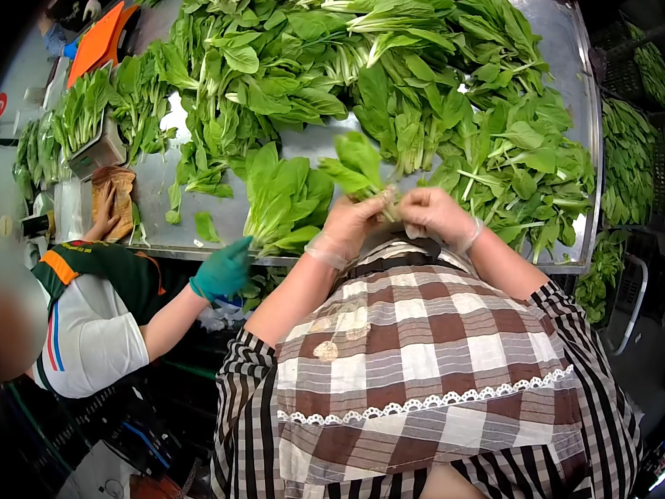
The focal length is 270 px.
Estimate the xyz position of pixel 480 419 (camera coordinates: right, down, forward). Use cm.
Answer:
(10.0, 12.3, 14.1)

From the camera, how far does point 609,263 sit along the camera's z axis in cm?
55.9

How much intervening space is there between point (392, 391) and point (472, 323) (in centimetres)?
9.2

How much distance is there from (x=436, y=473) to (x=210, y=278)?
446 mm

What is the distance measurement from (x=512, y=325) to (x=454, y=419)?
10.0 centimetres

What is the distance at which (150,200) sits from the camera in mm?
572

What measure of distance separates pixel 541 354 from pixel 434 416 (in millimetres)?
107

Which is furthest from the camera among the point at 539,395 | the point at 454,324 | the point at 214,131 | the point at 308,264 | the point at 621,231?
the point at 621,231

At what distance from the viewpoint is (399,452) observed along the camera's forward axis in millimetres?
136

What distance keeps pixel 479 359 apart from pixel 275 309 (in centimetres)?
26.2

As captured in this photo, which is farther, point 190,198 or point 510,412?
point 190,198

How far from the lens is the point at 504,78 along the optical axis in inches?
13.96

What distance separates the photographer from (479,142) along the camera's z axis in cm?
40.6

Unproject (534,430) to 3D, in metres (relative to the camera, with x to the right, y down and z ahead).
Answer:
(0.139, 0.134, 0.117)

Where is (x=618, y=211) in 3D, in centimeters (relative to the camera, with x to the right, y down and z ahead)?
(83.0, -12.0, 43.5)

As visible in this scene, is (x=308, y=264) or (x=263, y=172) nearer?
(x=308, y=264)

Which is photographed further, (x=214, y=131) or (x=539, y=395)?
(x=214, y=131)

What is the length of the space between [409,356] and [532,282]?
241 millimetres

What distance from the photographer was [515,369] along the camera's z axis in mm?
156

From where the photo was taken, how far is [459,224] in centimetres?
35.2

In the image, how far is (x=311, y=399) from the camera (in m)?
0.18

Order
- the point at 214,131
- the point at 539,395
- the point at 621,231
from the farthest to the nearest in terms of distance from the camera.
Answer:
1. the point at 621,231
2. the point at 214,131
3. the point at 539,395

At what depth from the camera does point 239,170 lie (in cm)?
49.8
